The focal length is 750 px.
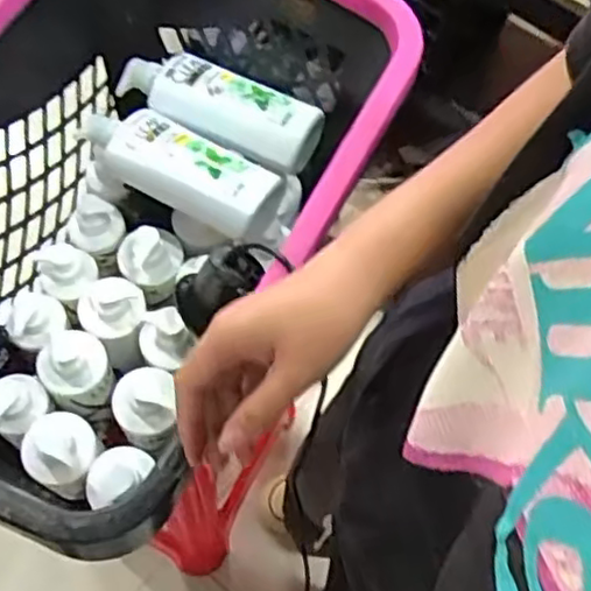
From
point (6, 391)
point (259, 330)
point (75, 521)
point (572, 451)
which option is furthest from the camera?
point (6, 391)

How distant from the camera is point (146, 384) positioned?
74.6 centimetres

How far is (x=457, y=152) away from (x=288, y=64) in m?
0.42

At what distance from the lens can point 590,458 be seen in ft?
0.81

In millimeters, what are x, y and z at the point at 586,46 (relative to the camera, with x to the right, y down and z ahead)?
(145, -125, 391)

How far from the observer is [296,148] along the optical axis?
2.588ft

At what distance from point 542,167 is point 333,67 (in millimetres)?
492

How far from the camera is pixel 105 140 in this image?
0.79 metres

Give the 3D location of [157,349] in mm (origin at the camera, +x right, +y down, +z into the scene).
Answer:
(-147, 57, 782)

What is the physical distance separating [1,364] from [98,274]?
0.15 m

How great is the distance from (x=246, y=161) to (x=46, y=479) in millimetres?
383

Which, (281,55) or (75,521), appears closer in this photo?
(75,521)

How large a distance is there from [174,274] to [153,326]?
0.271 feet

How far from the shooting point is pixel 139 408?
2.426 feet

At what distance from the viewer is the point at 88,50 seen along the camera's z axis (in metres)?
0.79

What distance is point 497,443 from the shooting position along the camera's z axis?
0.33 metres

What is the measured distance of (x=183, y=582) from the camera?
1.28 m

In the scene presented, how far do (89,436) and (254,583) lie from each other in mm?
701

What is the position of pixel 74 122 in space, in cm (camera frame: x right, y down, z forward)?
(-24.4, -19.0, 80.8)

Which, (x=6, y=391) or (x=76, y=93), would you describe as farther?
(x=76, y=93)

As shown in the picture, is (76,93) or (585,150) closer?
(585,150)

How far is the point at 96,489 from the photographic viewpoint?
71.8 cm

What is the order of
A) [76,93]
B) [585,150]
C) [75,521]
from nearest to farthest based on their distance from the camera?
[585,150] < [75,521] < [76,93]
